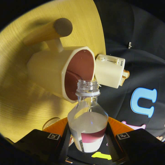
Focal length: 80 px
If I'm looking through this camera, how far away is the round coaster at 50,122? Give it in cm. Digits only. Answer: 19.6
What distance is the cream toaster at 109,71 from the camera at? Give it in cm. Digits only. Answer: 34.2
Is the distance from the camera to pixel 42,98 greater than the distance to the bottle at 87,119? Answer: Yes.
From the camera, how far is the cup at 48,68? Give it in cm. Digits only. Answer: 7.1
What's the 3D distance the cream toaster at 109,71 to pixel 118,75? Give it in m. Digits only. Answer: 0.051
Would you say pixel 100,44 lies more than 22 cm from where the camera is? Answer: Yes.
